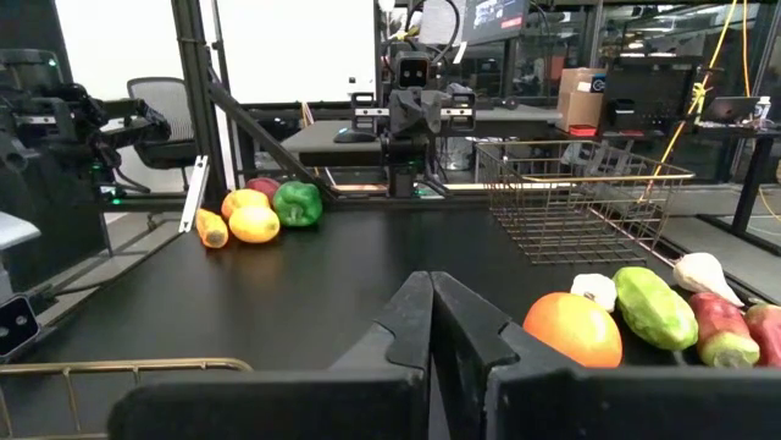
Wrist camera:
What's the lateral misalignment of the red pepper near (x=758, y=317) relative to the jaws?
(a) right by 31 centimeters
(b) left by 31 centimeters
(a) right by 31 centimeters
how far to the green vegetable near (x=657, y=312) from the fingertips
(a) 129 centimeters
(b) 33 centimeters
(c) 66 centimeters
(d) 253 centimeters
(b) 33 centimeters
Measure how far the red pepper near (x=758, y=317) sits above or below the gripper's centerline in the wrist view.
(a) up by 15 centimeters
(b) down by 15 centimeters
(b) down by 15 centimeters
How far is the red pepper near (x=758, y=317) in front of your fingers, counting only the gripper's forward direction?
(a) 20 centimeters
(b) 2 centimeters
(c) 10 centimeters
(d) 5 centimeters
(a) 20 centimeters
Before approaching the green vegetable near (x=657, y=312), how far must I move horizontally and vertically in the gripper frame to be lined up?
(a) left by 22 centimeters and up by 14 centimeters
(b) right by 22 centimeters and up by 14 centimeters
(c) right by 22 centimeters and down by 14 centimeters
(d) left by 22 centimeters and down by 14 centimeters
(c) right by 22 centimeters and down by 14 centimeters
